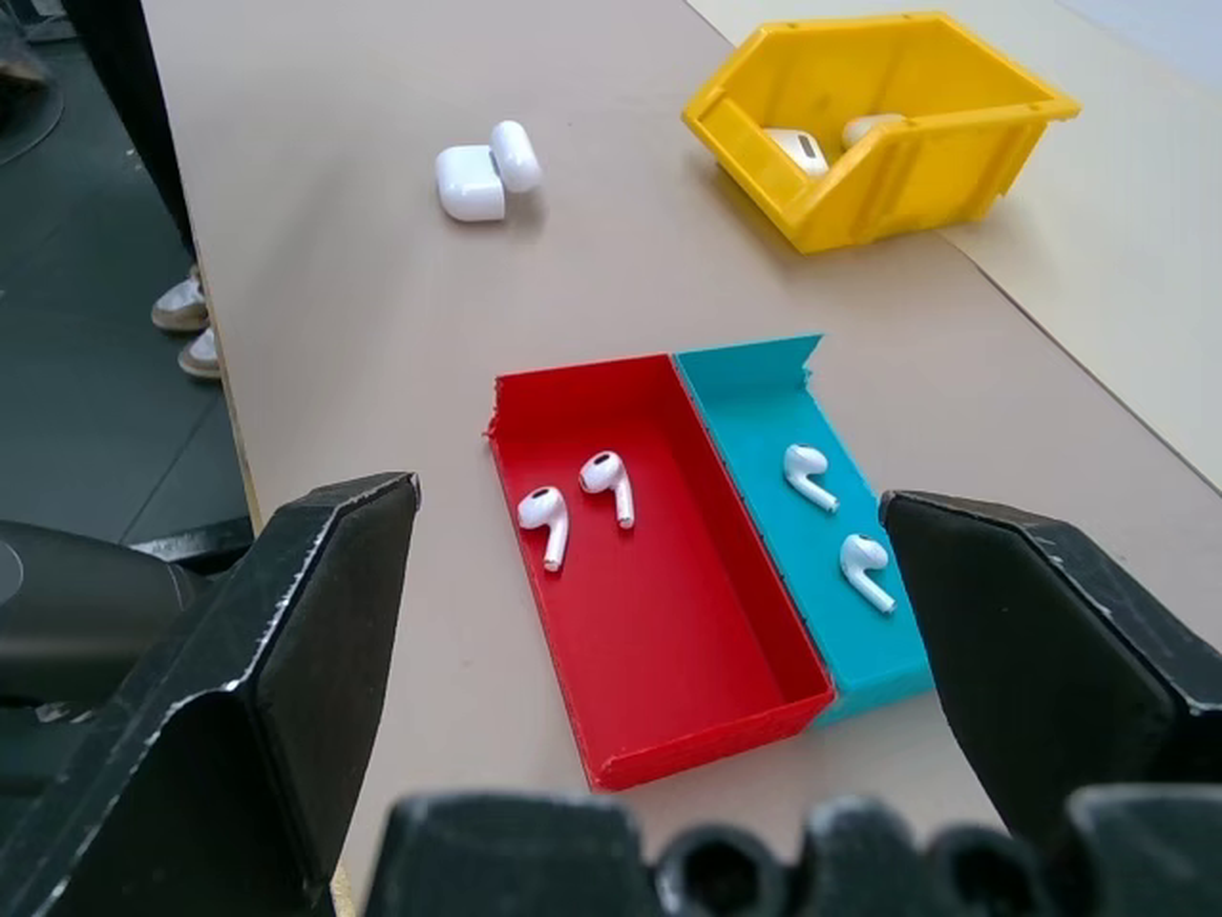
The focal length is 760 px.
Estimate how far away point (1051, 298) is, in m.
0.424
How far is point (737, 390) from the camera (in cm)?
34.4
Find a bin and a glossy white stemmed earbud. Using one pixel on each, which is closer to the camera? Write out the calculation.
Bin: pixel (927, 170), depth: about 41.5 cm
Glossy white stemmed earbud: pixel (541, 507), depth: about 28.0 cm
Comparison: 28.0 < 41.5
Answer: glossy white stemmed earbud
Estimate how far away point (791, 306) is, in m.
0.393
